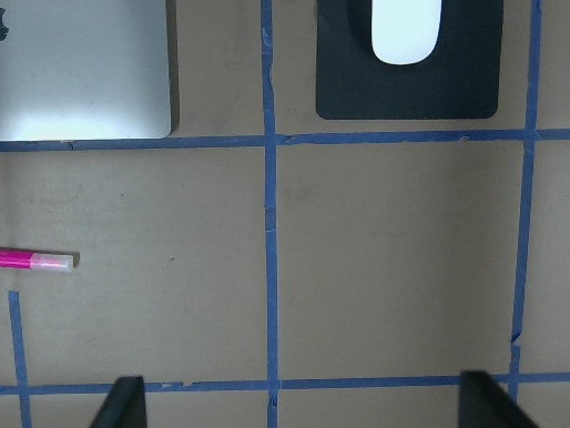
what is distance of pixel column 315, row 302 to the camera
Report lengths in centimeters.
Roughly 50.3 centimeters.
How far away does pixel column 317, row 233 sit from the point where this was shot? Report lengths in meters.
Roughly 0.490 meters.
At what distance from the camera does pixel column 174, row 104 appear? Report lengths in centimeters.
Roughly 45.9 centimeters.
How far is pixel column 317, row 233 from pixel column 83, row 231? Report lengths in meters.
Roughly 0.220 meters.
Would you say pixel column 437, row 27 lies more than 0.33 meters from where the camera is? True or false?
True.
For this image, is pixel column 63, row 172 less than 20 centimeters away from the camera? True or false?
False.
